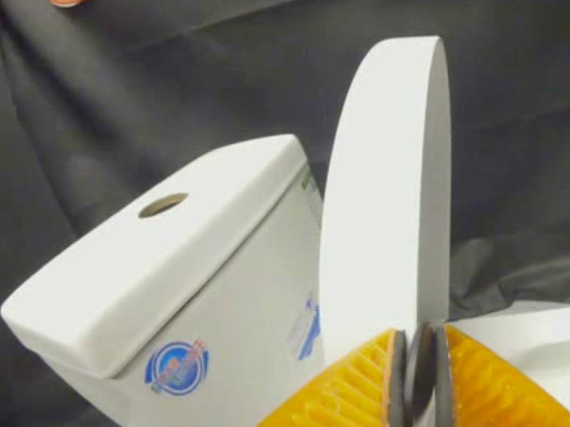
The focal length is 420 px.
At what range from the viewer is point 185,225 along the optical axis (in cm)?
30.5

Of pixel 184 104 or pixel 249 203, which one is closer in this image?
pixel 249 203

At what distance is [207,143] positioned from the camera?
1.057 metres

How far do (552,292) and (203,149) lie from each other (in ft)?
3.544

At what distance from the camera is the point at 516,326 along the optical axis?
0.443 meters

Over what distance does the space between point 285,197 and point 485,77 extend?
2.141 ft

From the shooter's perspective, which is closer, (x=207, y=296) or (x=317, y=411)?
(x=317, y=411)

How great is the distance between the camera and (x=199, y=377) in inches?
10.69

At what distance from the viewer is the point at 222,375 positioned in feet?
0.960

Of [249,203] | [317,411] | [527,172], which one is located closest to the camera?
[317,411]

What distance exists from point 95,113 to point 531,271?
1.354m

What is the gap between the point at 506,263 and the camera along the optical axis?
1086 mm

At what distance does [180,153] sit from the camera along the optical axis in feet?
3.565

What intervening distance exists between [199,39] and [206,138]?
278mm

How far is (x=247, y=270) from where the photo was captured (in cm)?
35.3

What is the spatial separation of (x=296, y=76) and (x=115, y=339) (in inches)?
32.51

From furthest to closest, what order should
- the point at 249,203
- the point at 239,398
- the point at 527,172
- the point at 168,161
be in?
the point at 168,161 > the point at 527,172 > the point at 249,203 > the point at 239,398

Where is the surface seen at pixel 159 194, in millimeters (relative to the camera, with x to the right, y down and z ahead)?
(-135, -19, 433)

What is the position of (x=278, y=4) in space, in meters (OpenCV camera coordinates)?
(-0.045, -0.509, 0.818)

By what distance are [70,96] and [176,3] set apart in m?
0.451

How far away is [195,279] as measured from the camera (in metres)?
0.291

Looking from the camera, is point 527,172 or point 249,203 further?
point 527,172

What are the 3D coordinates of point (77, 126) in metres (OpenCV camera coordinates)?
(-0.637, -0.257, 1.116)
